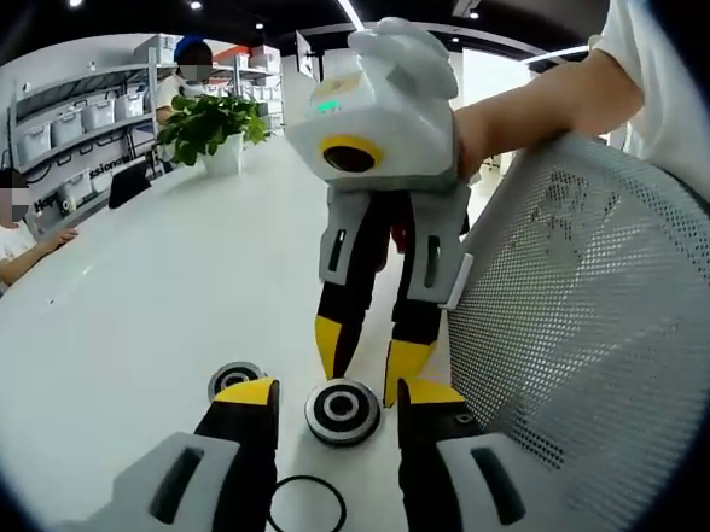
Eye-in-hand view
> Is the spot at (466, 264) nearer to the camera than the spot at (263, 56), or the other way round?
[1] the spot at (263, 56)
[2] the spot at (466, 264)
2
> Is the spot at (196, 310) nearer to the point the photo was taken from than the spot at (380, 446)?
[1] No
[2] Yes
1
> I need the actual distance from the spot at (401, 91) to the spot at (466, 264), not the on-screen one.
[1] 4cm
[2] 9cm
2
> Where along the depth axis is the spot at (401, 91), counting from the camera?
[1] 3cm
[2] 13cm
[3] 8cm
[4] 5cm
3
